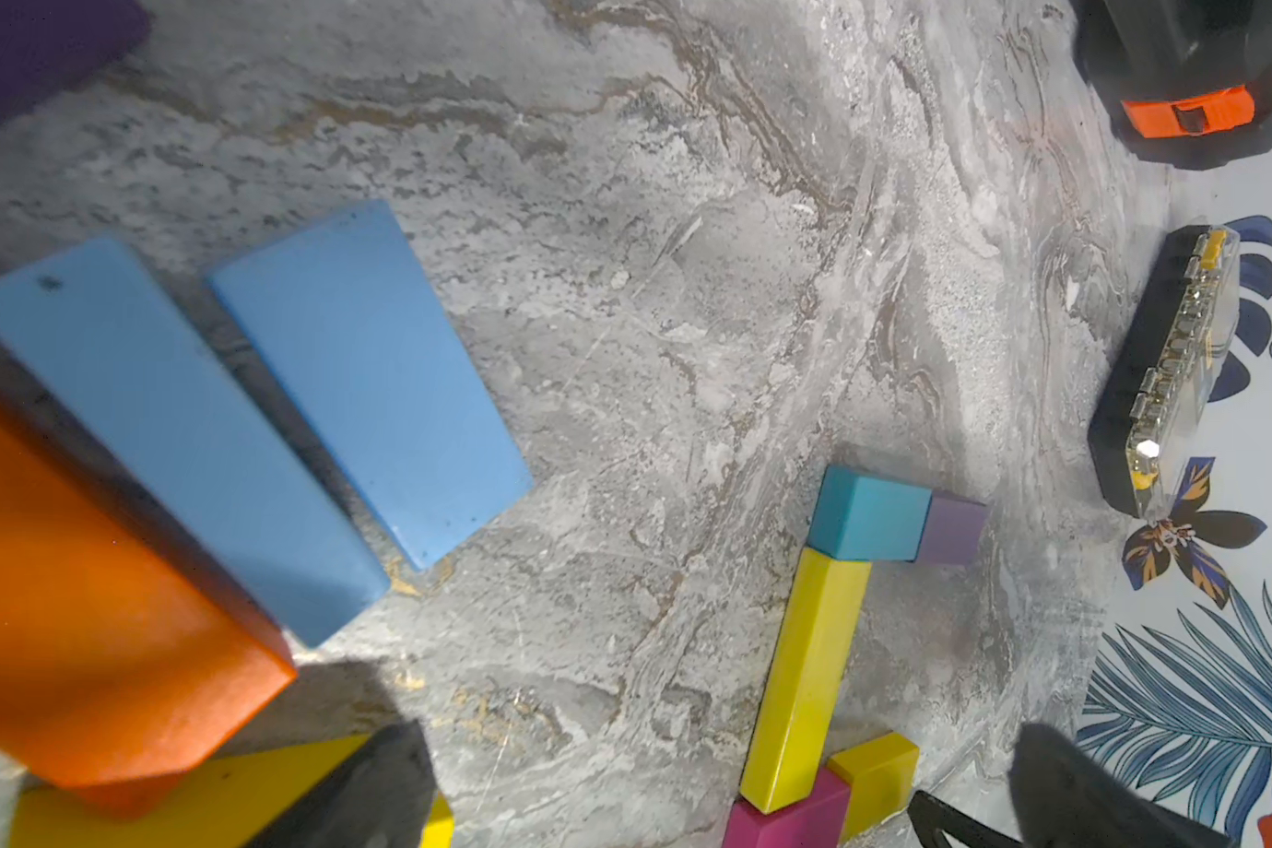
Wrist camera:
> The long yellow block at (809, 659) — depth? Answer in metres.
0.221 metres
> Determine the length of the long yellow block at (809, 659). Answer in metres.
0.089 metres
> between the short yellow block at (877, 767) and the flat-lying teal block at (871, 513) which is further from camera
the short yellow block
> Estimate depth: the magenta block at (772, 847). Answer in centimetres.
22.8 centimetres
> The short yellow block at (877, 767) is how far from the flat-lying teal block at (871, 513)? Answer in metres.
0.124 metres
